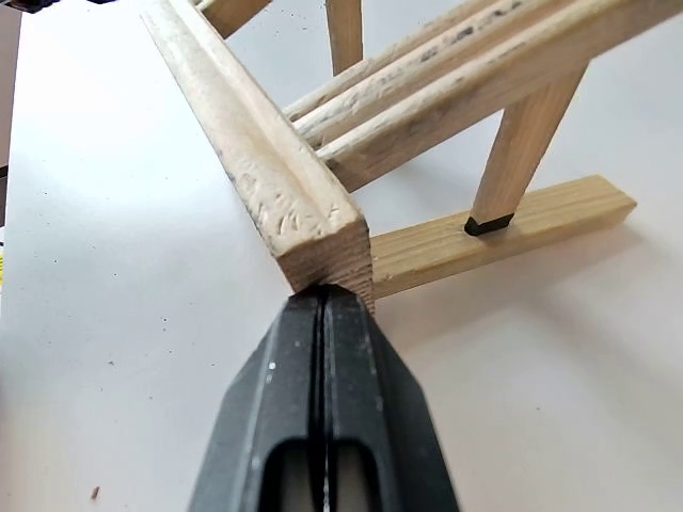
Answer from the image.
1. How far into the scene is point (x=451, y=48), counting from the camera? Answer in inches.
3.5 inches.
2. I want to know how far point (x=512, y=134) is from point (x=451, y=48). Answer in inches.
2.0 inches.
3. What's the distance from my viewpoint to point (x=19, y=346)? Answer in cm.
21.3 centimeters.
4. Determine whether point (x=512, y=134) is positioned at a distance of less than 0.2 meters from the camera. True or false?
True.
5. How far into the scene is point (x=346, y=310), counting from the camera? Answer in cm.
7.7 centimeters.
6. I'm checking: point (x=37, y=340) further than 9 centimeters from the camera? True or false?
True.
